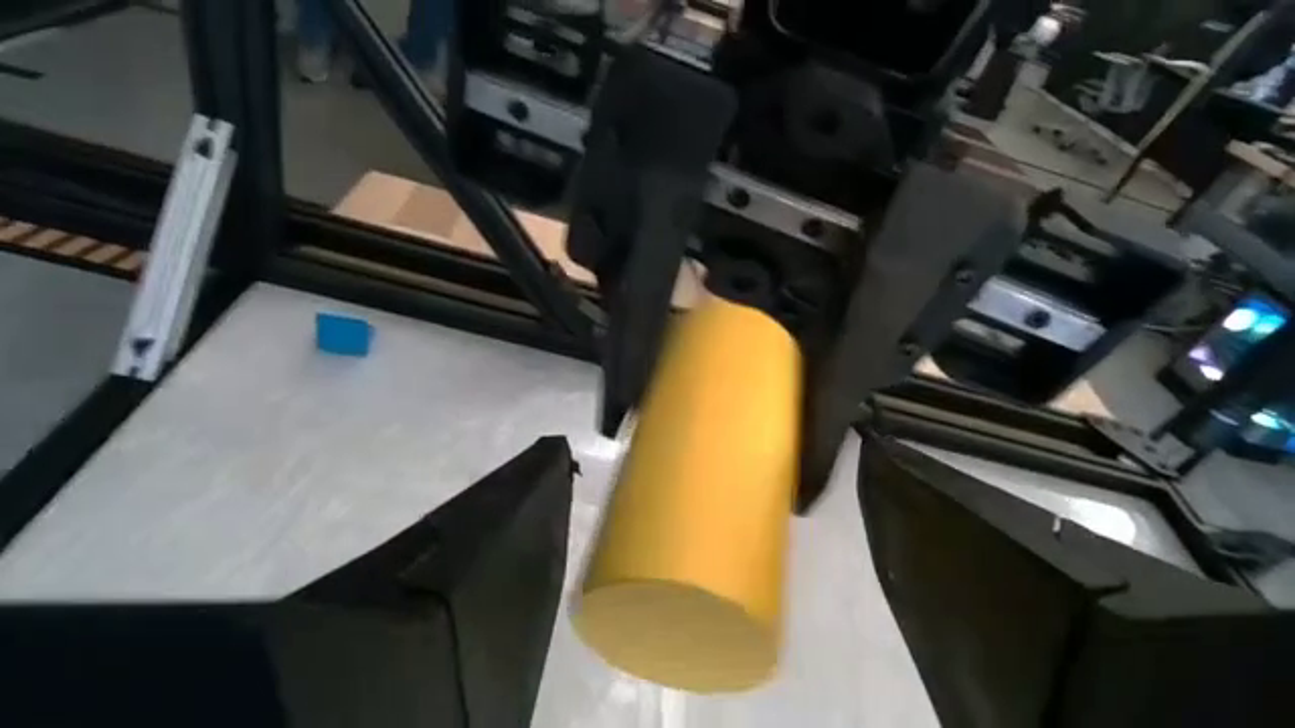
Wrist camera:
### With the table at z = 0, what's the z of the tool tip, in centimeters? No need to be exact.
The fingertips are 23 centimetres off the table.

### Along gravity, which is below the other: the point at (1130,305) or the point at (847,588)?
The one that's lower is the point at (847,588).

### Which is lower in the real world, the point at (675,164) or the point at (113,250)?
Of the point at (675,164) and the point at (113,250), the point at (113,250) is lower.

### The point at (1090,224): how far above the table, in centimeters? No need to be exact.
Measured up from the table, the point at (1090,224) is at 27 centimetres.

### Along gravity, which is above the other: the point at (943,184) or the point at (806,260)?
Of the point at (943,184) and the point at (806,260), the point at (943,184) is higher.

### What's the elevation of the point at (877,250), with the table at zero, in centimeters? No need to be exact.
Relative to the table, the height of the point at (877,250) is 25 centimetres.

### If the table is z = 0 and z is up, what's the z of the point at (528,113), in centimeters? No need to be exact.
Relative to the table, the height of the point at (528,113) is 24 centimetres.

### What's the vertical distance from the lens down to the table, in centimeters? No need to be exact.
The camera is 31 centimetres above the table.

